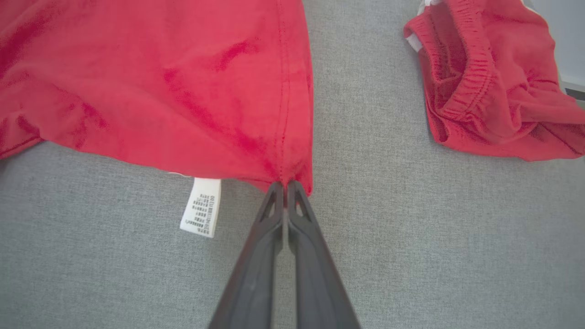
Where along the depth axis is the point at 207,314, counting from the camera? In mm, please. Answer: 152 mm, roughly.
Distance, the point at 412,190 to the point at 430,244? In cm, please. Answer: About 5 cm, straight-line.
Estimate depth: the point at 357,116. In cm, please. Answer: Roughly 19 cm.
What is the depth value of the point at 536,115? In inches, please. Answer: The depth is 6 in.
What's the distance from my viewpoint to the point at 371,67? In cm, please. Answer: The depth is 20 cm.
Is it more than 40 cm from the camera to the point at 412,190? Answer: No.
